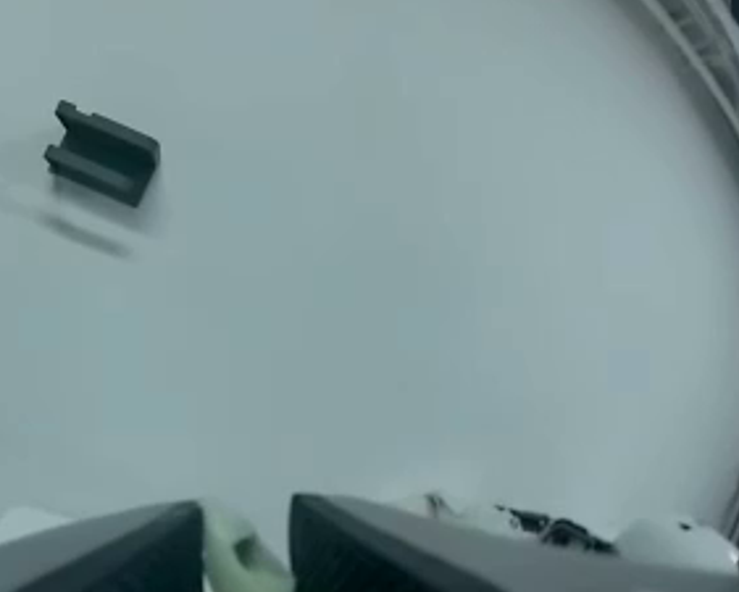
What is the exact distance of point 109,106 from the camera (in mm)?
550

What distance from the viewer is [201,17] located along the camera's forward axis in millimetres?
619

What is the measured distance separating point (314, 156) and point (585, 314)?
86.8 cm

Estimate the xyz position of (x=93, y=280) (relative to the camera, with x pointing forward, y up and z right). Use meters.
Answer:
(0.553, 0.030, -0.458)

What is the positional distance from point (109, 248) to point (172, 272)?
0.12m

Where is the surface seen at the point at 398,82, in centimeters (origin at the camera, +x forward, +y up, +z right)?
(82.0, 45.3, 8.0)

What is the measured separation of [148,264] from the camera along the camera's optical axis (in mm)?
598

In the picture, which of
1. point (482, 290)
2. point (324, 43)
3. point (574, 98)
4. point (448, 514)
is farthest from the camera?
point (574, 98)

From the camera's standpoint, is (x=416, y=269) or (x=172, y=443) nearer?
(x=172, y=443)

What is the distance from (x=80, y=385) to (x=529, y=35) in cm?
138.8

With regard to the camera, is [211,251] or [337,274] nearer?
[211,251]

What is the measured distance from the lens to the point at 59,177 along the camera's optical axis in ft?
1.70

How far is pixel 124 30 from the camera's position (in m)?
0.55

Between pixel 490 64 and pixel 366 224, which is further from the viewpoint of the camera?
pixel 490 64

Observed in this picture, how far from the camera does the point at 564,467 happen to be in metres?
1.14

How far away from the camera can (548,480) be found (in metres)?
1.11

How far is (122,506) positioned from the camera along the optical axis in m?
0.58

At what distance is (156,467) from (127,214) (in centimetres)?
47.0

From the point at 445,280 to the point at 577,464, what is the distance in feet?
2.56

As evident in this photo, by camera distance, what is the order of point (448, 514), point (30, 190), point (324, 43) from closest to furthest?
point (30, 190) < point (324, 43) < point (448, 514)

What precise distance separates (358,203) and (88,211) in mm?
507

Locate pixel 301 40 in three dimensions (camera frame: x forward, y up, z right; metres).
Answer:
(0.715, 0.513, -0.108)

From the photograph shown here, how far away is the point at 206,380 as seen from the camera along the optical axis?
653 millimetres
